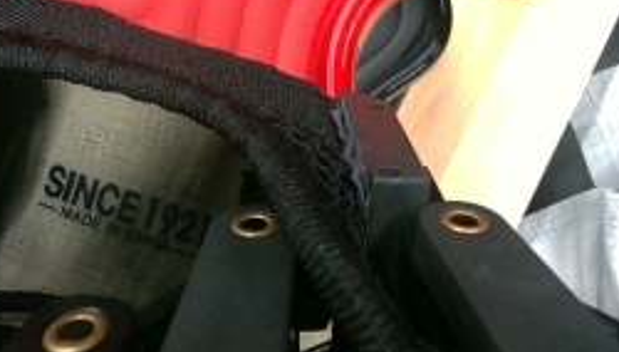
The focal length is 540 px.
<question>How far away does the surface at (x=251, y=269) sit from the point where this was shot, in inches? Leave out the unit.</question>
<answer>2.8</answer>
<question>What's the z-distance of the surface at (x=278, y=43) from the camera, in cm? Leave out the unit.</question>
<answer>24.5</answer>
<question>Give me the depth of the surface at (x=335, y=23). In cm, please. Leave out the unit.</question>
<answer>24.2</answer>
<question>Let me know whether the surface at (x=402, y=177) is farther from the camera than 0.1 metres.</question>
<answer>no</answer>
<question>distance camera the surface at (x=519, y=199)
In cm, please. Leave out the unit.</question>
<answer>52.5</answer>
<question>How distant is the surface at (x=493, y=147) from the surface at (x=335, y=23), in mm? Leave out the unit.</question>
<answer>338</answer>
